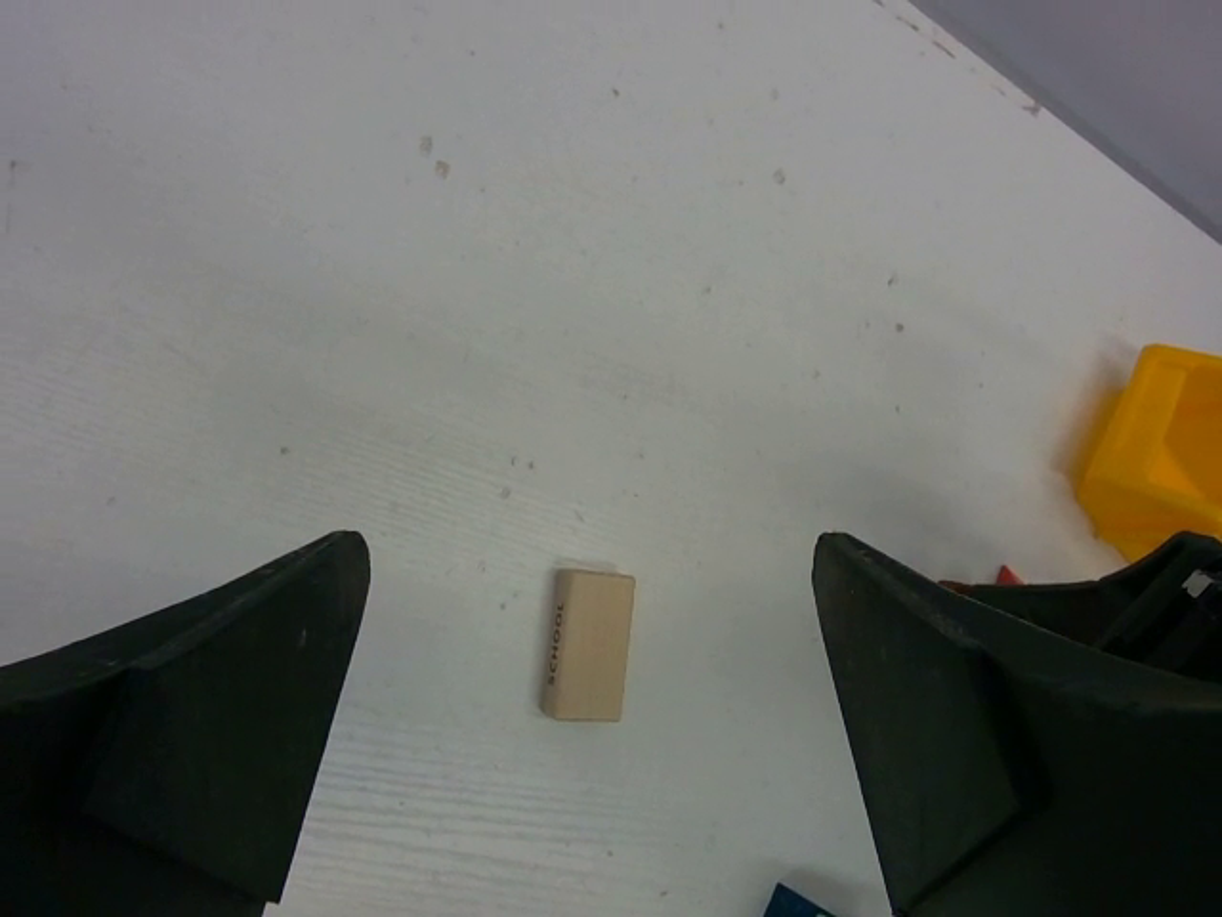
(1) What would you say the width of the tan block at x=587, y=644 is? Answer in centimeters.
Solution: 3.3
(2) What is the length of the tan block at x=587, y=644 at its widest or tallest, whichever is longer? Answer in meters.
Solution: 0.060
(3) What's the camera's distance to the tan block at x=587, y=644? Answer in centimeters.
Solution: 29.9
